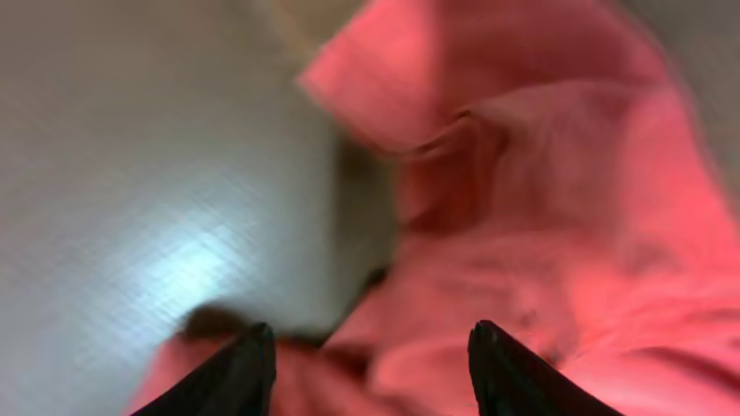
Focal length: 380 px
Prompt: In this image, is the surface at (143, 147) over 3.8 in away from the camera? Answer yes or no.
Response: yes

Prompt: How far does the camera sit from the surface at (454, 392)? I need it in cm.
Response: 14.0 cm

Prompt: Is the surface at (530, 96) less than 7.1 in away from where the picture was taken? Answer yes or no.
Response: yes

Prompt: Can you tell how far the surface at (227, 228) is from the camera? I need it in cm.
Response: 14.5 cm

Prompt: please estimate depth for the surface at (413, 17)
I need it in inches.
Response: 5.5 in

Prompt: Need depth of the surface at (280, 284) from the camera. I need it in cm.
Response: 15.1 cm

